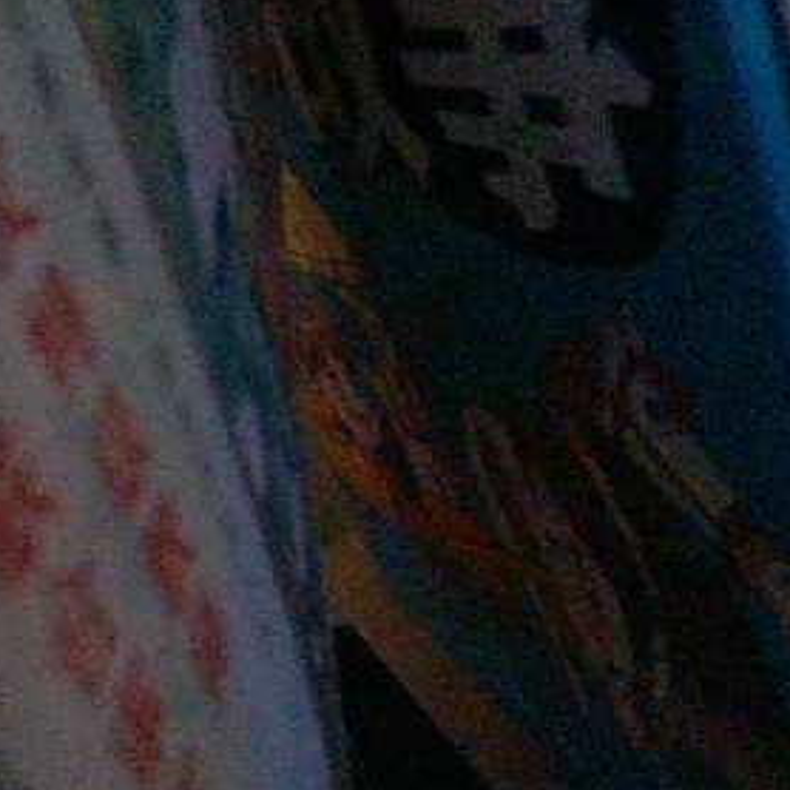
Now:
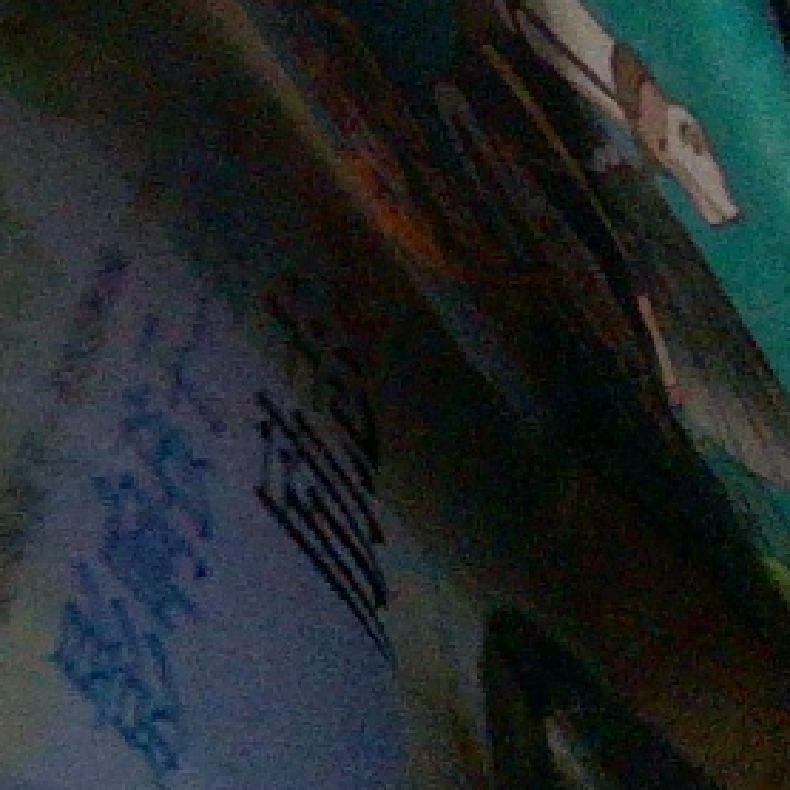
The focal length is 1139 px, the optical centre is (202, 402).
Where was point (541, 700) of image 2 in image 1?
on the gripper
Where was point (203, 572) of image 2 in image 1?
moved
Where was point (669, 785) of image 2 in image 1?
on the gripper
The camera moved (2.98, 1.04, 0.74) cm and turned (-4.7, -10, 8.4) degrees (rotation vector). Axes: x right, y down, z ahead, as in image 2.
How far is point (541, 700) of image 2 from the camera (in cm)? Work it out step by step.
In image 1: it moves with the camera, so can't triangulate
Depth: about 8.0 cm
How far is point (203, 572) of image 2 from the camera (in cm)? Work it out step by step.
In image 1: it moved, so can't triangulate
Depth: about 7.3 cm
